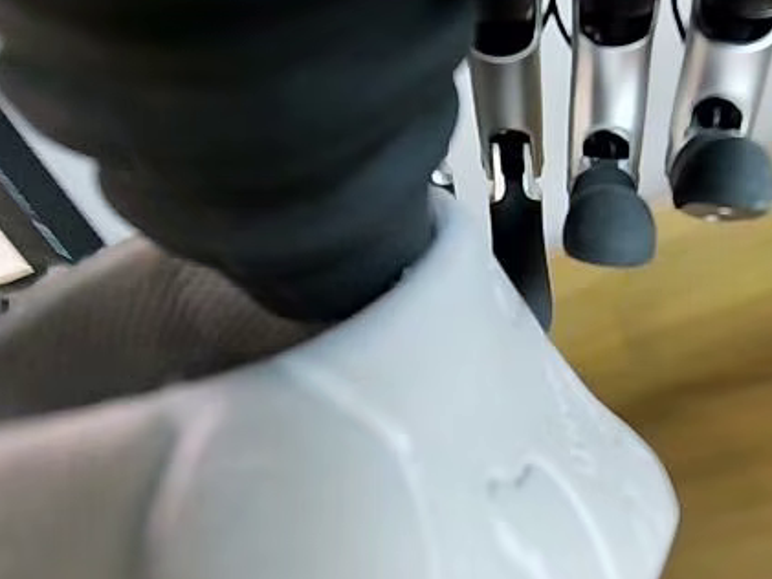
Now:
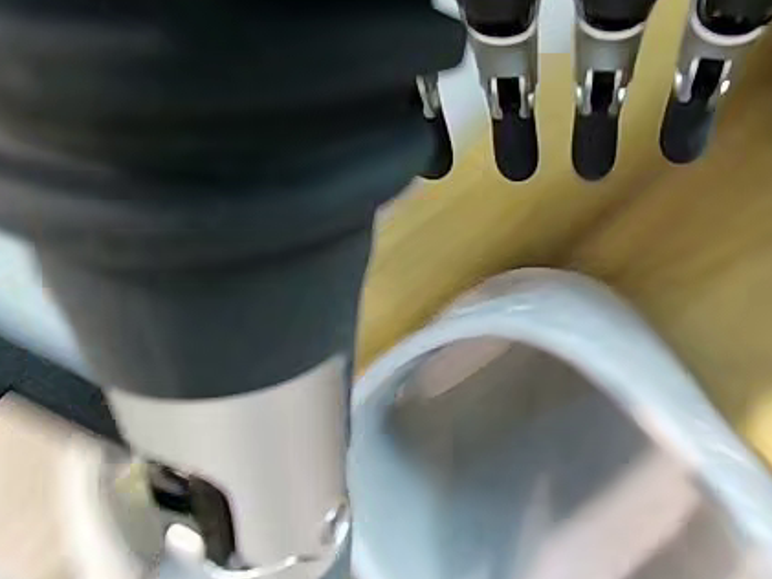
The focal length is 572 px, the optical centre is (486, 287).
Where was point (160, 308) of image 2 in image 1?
on the gripper
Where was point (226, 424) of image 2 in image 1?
moved
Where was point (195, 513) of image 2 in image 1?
on the gripper
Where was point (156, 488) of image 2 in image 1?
on the gripper
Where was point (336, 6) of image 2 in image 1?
on the gripper
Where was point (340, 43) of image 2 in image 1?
on the gripper
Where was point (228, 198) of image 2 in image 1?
on the gripper
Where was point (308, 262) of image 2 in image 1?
on the gripper
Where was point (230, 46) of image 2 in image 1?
on the gripper
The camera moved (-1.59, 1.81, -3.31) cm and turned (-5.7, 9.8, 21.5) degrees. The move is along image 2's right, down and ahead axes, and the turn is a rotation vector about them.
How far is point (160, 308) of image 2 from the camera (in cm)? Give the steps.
Same point in image 1: it moves with the camera, so can't triangulate
Estimated depth ≈ 5.2 cm
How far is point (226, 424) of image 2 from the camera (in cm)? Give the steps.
Same point in image 1: it moved, so can't triangulate
Estimated depth ≈ 6.0 cm
